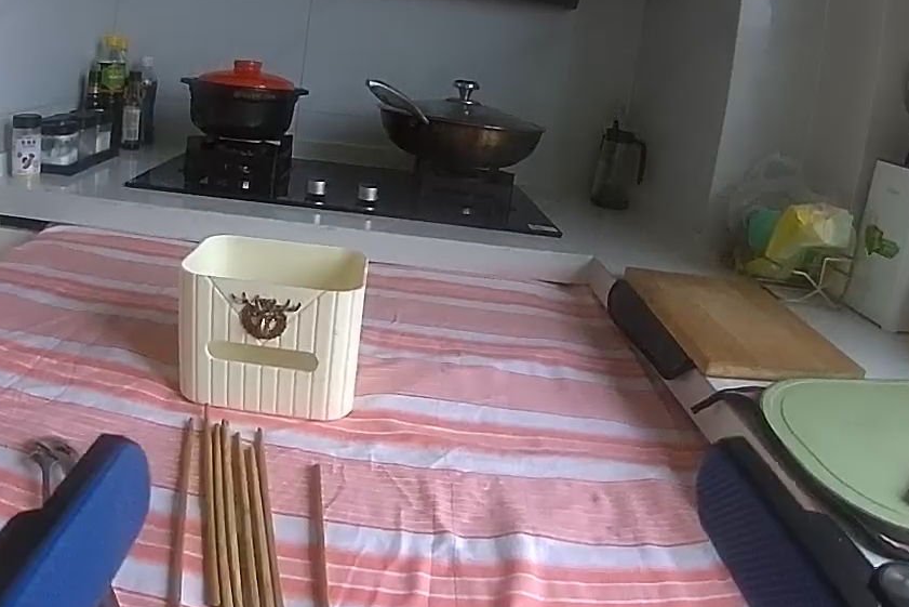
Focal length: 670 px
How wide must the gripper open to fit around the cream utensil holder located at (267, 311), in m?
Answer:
The width of the cream utensil holder located at (267, 311) is 0.157 m.
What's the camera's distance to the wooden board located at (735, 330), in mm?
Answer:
The camera sees the wooden board located at (735, 330) at a depth of 703 mm.
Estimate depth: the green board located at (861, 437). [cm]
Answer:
From the viewpoint of this photo, the green board located at (861, 437) is 47.8 cm away.
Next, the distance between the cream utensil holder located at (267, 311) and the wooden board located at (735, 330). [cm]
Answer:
The vector from the cream utensil holder located at (267, 311) to the wooden board located at (735, 330) has a length of 51.8 cm.
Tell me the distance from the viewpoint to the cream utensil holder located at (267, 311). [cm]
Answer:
The cream utensil holder located at (267, 311) is at a depth of 53.9 cm.
